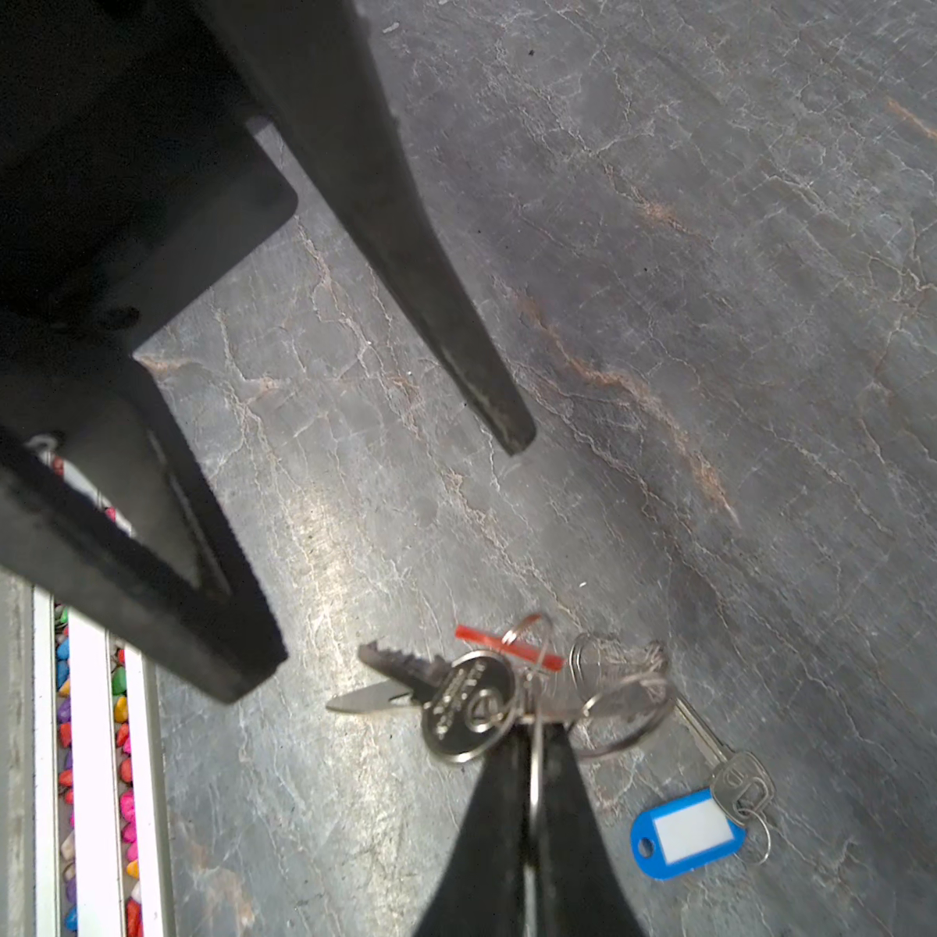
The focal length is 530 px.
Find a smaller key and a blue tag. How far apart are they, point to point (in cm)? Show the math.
Smaller key: pixel (743, 789), depth ≈ 22.0 cm
Blue tag: pixel (685, 834), depth ≈ 21.4 cm
Gap in the image plane ≈ 2.9 cm
Depth gap = 22.0 - 21.4 = 0.6 cm
Total distance = √(gap in the image plane² + depth gap²) = √(2.9² + 0.6²) = 3.0 cm
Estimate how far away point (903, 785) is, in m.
0.217
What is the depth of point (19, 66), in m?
0.067
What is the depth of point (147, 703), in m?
0.264
